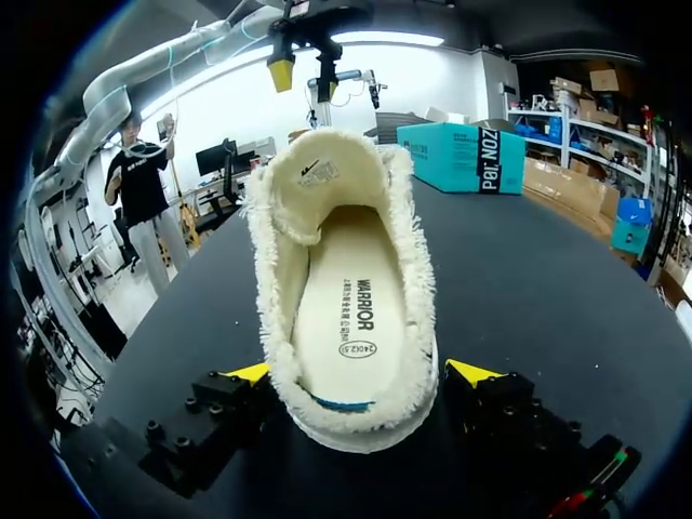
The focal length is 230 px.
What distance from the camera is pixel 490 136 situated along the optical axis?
13.42 inches

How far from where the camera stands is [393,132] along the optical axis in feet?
7.418

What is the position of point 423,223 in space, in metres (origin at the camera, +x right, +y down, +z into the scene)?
(0.085, -0.070, 0.291)

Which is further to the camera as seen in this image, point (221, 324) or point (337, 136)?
point (221, 324)

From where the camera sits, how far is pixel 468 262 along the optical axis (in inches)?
8.12

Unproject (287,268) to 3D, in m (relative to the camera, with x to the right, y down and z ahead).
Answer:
(-0.034, -0.003, 0.102)

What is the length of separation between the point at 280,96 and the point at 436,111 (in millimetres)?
2192

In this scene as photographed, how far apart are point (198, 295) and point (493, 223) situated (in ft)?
1.278

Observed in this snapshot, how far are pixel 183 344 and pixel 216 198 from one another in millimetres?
2037

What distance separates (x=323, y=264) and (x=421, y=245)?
59 millimetres

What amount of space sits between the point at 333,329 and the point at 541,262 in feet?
0.784

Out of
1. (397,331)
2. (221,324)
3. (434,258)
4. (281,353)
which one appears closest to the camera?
(281,353)

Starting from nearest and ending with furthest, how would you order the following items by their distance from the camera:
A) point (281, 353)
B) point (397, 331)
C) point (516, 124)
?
1. point (281, 353)
2. point (397, 331)
3. point (516, 124)

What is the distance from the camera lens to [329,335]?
0.097 metres

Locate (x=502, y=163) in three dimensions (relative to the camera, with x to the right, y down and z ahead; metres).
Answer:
(0.306, -0.240, 0.376)

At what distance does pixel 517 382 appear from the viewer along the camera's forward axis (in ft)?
0.201

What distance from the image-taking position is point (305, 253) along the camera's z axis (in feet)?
0.422

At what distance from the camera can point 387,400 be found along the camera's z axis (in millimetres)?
68

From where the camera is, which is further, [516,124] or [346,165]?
[516,124]

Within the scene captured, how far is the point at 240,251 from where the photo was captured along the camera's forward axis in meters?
0.271

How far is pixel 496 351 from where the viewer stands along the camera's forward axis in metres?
0.121

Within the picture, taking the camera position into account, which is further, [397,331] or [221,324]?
[221,324]

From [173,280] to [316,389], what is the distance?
0.930 ft
